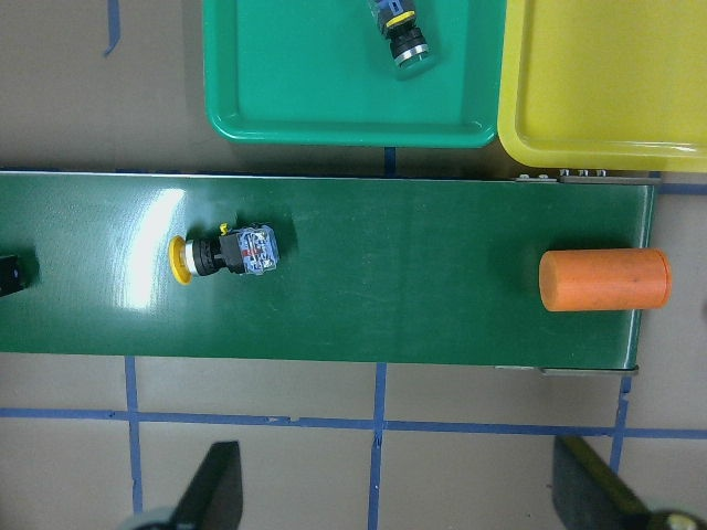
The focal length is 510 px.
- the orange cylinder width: 4.5 centimetres
